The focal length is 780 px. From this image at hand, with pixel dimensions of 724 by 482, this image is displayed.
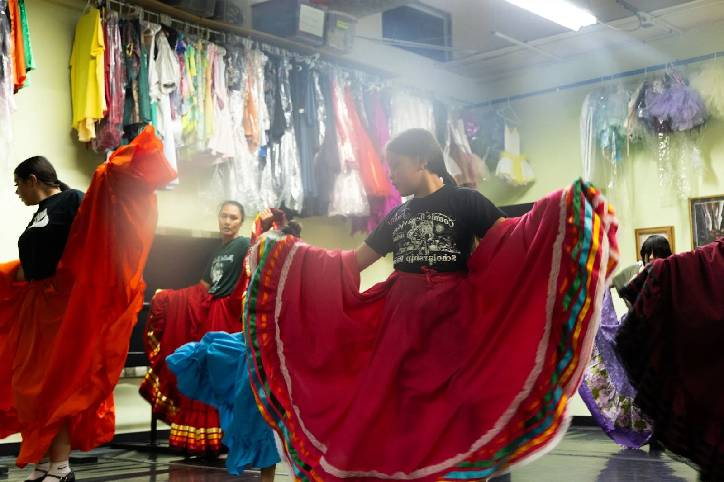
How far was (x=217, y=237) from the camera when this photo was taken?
20.2ft

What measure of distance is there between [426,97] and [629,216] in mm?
2212

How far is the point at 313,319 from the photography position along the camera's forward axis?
2781mm

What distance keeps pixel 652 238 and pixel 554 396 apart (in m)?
2.71

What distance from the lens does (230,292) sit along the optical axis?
16.3 feet

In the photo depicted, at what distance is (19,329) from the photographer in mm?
3486

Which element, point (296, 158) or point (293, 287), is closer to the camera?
point (293, 287)

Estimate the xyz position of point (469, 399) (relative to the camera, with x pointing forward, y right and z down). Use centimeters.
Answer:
(241, 33, 49)

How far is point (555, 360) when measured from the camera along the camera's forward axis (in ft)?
7.77

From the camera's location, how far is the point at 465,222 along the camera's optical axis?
8.77 feet

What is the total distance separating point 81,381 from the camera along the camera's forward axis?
11.0ft

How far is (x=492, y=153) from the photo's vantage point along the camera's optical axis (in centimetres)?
791

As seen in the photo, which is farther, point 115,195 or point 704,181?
point 704,181

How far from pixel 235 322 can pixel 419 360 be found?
8.35 ft

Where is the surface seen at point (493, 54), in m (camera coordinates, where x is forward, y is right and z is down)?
(7.76, 1.31, -1.85)

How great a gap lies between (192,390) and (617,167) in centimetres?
487

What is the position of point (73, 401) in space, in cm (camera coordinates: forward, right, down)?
(331, -122, 68)

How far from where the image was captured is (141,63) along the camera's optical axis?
524cm

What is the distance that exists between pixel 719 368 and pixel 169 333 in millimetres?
3326

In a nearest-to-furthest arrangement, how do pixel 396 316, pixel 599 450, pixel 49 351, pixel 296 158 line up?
pixel 396 316, pixel 49 351, pixel 599 450, pixel 296 158

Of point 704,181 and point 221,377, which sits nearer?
point 221,377

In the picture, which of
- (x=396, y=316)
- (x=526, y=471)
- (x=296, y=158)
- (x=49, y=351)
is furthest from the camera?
(x=296, y=158)

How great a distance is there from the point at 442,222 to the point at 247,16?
14.1 ft
